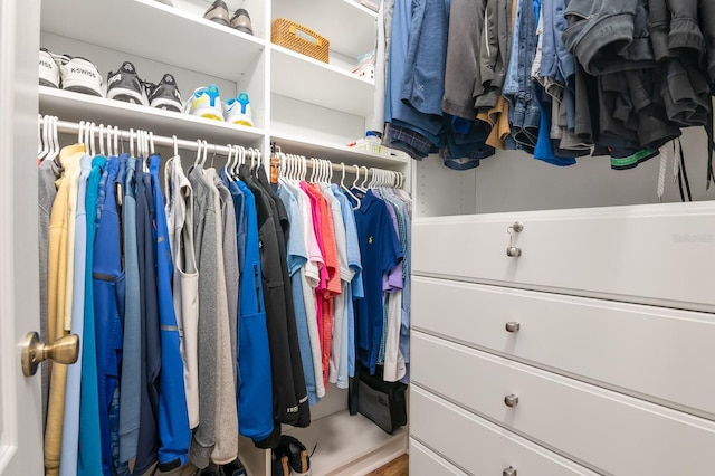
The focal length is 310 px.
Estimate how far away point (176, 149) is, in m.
1.01
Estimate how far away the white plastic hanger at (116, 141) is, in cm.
93.8
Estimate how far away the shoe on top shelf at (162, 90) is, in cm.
106.8
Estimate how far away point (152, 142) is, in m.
0.99
